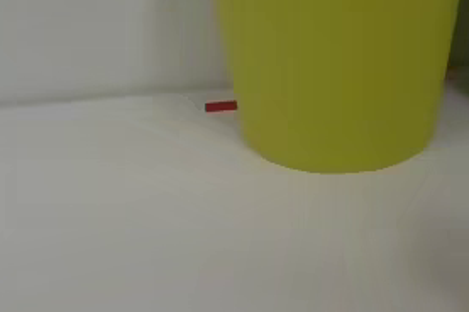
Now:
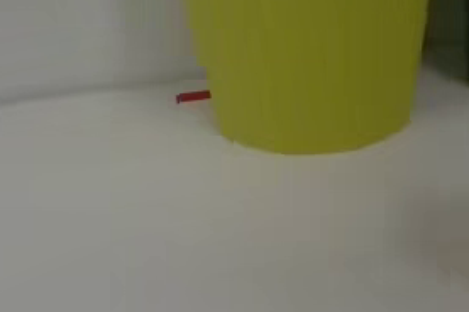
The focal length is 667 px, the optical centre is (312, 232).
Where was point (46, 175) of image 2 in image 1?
[78, 178]
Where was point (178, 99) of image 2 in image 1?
[207, 108]
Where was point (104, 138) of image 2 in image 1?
[134, 143]
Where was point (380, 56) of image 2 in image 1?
[402, 82]
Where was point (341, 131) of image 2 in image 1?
[361, 152]
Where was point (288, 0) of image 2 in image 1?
[315, 27]
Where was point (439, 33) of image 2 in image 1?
[467, 53]
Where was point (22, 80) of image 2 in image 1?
[61, 82]
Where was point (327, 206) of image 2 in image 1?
[342, 225]
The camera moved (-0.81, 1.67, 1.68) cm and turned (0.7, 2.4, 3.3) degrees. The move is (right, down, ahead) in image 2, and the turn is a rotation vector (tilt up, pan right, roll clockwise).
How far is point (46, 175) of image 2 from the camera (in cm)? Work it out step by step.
Same point in image 1: (78, 178)
Lens distortion: small
Corrected for the turn = (78, 178) rotated by (-0.7, -2.4, -3.3) degrees = (44, 200)
Disparity in y = 200 − 175 = 25 px
Pixels from centre = 200 − 232 = -32 px
Depth = (focal length × move down − pixels from centre × move ahead) ÷ disparity = (667 × 1.67 − (-32) × 1.68) ÷ 25 = (1113.89 − (-53.76)) ÷ 25 = 1167.65 ÷ 25 = 46.7 cm
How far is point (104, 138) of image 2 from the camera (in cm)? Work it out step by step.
Same point in image 1: (134, 143)
Lens distortion: small
Corrected for the turn = (134, 143) rotated by (-0.7, -2.4, -3.3) degrees = (99, 162)
Disparity in y = 162 − 138 = 24 px
Pixels from centre = 162 − 232 = -70 px
Depth = (focal length × move down − pixels from centre × move ahead) ÷ disparity = (667 × 1.67 − (-70) × 1.68) ÷ 24 = (1113.89 − (-117.6)) ÷ 24 = 1231.49 ÷ 24 = 51.3 cm
